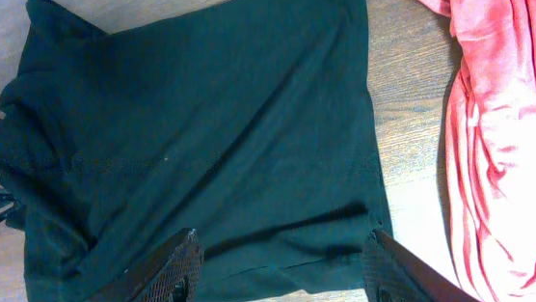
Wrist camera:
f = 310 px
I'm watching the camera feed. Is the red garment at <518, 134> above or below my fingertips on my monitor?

above

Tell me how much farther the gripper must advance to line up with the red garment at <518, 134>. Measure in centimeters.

approx. 22.0 cm

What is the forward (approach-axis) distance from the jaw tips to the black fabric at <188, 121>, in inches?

approx. 12.6 in

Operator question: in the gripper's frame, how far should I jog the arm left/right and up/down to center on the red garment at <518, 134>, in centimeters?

24.4 cm right, 6.6 cm down

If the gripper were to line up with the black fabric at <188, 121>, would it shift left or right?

left

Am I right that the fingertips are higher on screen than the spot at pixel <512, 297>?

yes

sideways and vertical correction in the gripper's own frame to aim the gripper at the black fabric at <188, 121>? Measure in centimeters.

12.8 cm left, 9.4 cm down

